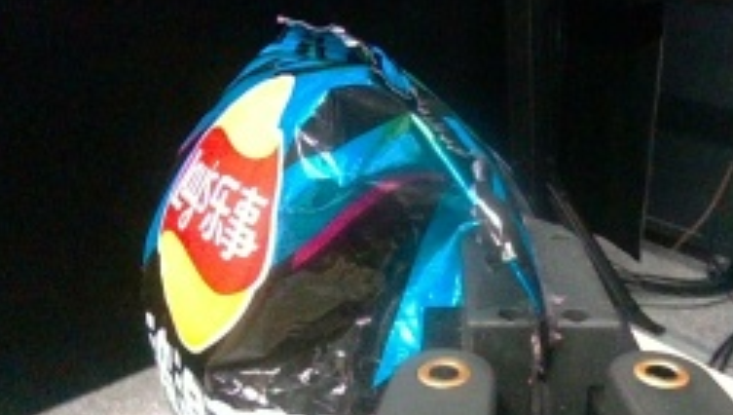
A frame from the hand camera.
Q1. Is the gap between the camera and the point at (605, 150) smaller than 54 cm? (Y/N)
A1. N

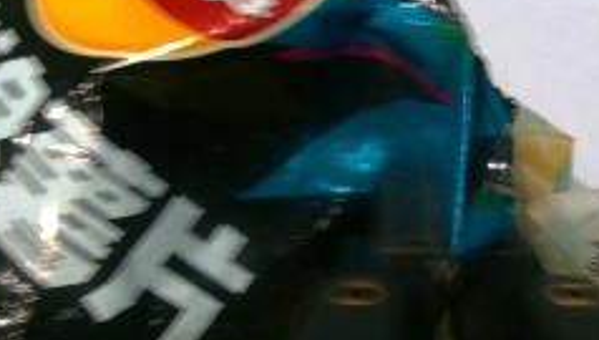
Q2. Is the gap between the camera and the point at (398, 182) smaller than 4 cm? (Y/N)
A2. N

